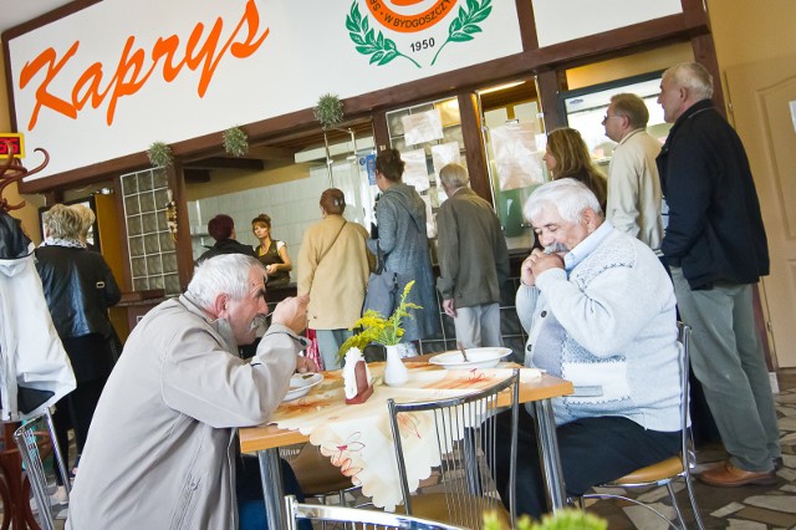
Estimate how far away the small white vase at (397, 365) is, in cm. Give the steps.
Endpoints: (391, 345), (398, 385)
Actual size ≈ 13.6 cm
Size in the image = √((398 - 391)² + (385 - 345)²) = 41 px
Focal length ≈ 700 px
Distance from the camera = focal length × actual size / size in the image = 700 × 13.6 / 41 = 232.2 cm
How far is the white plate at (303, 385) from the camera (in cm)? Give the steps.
Endpoints: (286, 401), (319, 373)
Actual size ≈ 14.7 cm
Size in the image = √((319 - 286)² + (401 - 373)²) = 43 px
Distance from the camera = focal length × actual size / size in the image = 700 × 14.7 / 43 = 239.3 cm
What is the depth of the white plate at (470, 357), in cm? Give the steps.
Endpoints: (429, 359), (508, 356)
Actual size ≈ 28.5 cm
Size in the image = √((508 - 429)² + (359 - 356)²) = 79 px
Distance from the camera = focal length × actual size / size in the image = 700 × 28.5 / 79 = 252.5 cm
